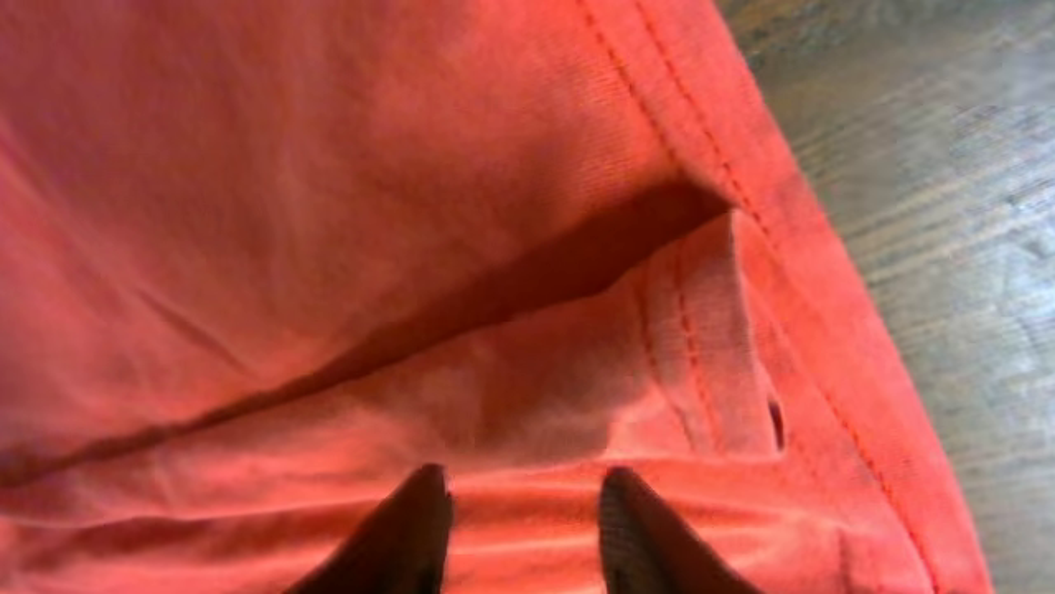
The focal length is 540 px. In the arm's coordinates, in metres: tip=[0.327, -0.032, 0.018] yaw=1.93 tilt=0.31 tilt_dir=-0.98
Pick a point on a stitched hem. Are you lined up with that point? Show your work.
Stitched hem: pixel (726, 348)
Where the gripper would land: (539, 447)
Offset right in the image ≈ 0.029 m
Offset up in the image ≈ 0.032 m
Image right, in the arm's axes = (cos(yaw), sin(yaw)) = (cos(1.93), sin(1.93)) = (-0.352, 0.936)
Image up, in the arm's axes = (-sin(yaw), cos(yaw)) = (-0.936, -0.352)
Move = offset right × image right + offset up × image up = 0.029 × (-0.352, 0.936) + 0.032 × (-0.936, -0.352) = (-0.040, 0.016) m
Goal = tip + move = (0.327, -0.032) + (-0.040, 0.016) = (0.287, -0.016) m
Distance to move = √((-0.040)² + 0.016²) = 0.043 m
Lined up (within 0.02 m)? 0.043 ≥ 0.02, so no
